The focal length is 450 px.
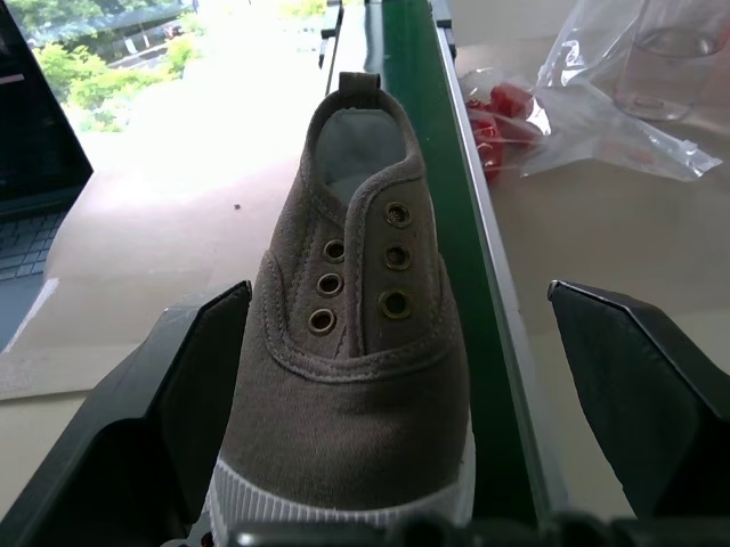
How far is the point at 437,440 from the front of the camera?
0.103m

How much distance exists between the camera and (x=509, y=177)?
1.030ft

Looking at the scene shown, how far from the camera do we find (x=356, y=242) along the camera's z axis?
4.40 inches

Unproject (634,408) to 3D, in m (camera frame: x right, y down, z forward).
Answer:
(0.045, 0.022, 0.073)

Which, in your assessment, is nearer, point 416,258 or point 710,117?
point 416,258

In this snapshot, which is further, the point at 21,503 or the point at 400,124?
the point at 400,124

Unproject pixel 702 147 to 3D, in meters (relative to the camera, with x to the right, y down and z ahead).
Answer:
(0.243, -0.093, 0.317)

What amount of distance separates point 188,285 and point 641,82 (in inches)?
14.13

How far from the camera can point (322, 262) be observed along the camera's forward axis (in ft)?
0.404

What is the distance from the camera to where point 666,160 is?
306mm

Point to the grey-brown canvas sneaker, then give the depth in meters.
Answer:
[359,375], 0.106 meters

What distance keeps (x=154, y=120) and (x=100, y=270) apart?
0.591 feet

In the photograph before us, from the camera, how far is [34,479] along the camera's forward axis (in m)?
0.056

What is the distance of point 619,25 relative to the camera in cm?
35.8

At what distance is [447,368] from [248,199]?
0.704ft

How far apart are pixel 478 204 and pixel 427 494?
117 millimetres

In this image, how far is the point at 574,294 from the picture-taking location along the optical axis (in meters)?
0.095
